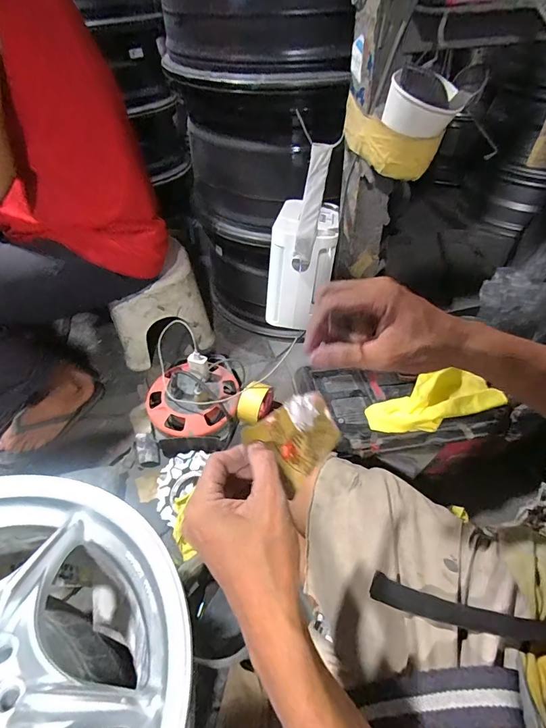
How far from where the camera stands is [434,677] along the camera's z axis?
1.037 ft

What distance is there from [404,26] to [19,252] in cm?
62.9

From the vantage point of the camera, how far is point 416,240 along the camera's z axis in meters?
1.262

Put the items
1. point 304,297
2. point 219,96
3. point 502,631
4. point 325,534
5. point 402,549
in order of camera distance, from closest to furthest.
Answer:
point 502,631
point 402,549
point 325,534
point 304,297
point 219,96

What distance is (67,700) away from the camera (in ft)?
1.034

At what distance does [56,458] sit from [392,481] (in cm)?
72.9

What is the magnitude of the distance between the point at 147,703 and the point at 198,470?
0.442m

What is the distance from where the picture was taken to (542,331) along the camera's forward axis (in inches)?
29.90

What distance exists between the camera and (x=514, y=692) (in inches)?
11.47

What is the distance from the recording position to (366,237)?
593 millimetres

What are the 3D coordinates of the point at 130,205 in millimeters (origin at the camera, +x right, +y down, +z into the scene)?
(-287, -318, 768)

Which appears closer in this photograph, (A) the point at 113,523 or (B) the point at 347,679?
(B) the point at 347,679

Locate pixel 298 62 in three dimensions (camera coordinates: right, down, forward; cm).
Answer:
(3.9, -47.0, 59.5)

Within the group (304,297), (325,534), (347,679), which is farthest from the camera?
(304,297)

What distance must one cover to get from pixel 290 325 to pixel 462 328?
0.333 metres

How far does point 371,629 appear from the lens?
0.376 metres

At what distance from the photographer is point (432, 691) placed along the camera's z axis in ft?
1.017

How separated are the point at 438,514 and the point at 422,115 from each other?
0.461m

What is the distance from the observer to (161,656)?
14.27 inches

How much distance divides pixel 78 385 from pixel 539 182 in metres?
1.302

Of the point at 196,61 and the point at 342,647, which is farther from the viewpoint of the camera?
the point at 196,61

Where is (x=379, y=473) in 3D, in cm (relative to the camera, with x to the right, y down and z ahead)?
(14.9, 15.2, 53.4)

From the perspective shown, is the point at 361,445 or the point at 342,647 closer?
the point at 342,647
